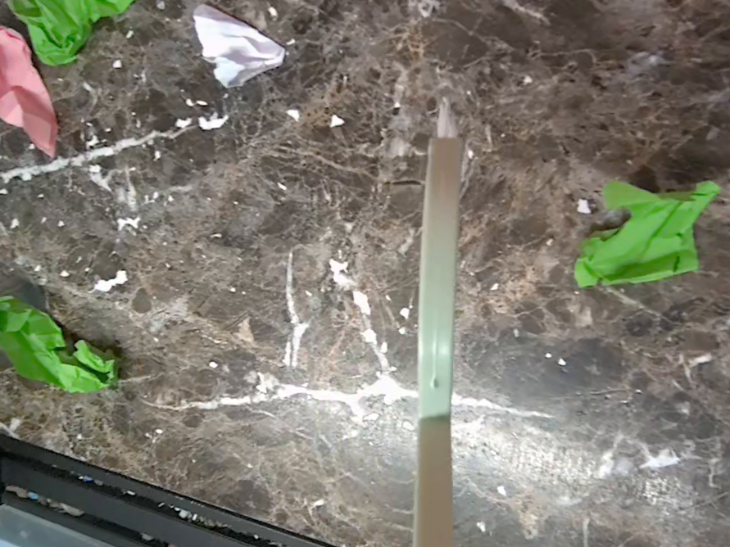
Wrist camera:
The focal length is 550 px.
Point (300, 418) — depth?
36.4 cm
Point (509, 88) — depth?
29.6 cm
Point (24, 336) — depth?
43.2 cm
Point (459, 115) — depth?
30.9 cm
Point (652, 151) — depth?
27.0 cm
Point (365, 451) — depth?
34.6 cm
